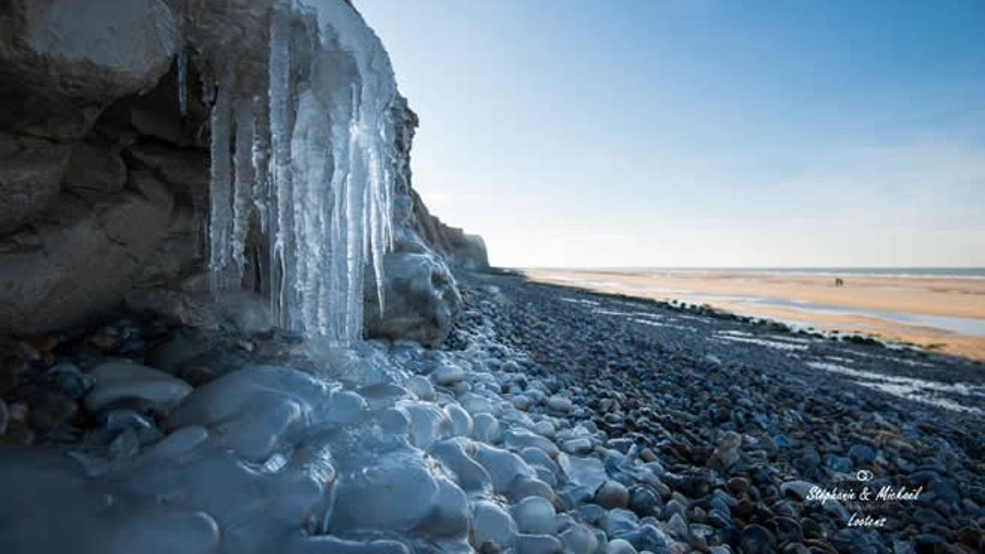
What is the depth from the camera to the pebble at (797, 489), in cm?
287.1
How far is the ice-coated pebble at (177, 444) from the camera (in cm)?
171.0
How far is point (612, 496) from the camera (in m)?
2.422
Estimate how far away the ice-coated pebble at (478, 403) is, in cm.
317.4
